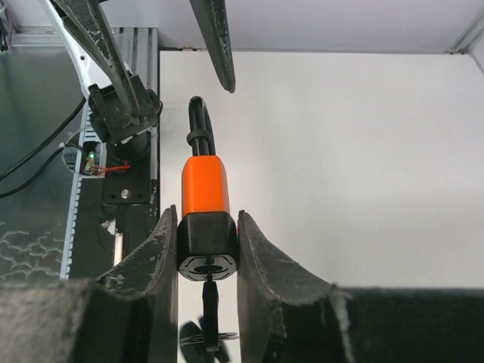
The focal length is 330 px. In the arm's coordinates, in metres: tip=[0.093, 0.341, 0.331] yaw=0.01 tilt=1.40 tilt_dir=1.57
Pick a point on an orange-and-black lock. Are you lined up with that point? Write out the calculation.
Orange-and-black lock: pixel (207, 236)
Spot straight below the gripper: (212, 216)
Gap right in the image ≈ -0.003 m
Gap up in the image ≈ -0.020 m
Image right, in the arm's axes = (cos(yaw), sin(yaw)) = (cos(0.01), sin(0.01)) = (1.000, 0.010)
Image up, in the arm's axes = (-sin(yaw), cos(yaw)) = (-0.010, 1.000)
Move = gap right * image right + gap up * image up = -0.003 * (1.000, 0.010) + (-0.020) * (-0.010, 1.000) = (-0.003, -0.020) m
Goal = tip + move = (0.093, 0.341) + (-0.003, -0.020) = (0.090, 0.321) m
Distance to move = sqrt((-0.003)^2 + (-0.020)^2) = 0.02022 m
Lined up (within 0.02 m)? 0.02022 >= 0.02, so no
